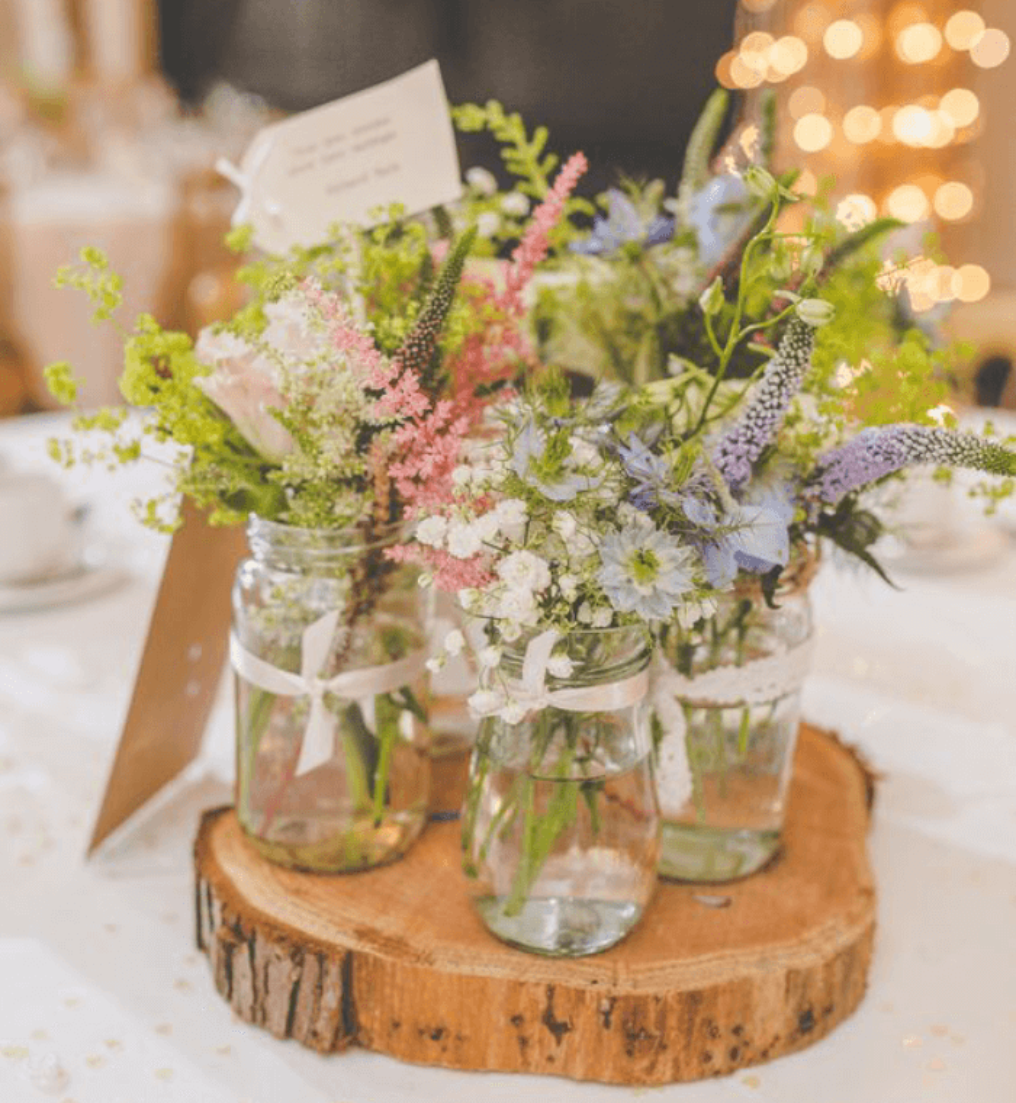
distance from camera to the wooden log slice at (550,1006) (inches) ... 30.1
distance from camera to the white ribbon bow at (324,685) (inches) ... 31.8
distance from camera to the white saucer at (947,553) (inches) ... 47.3
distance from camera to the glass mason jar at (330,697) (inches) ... 32.0
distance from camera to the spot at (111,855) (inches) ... 35.4
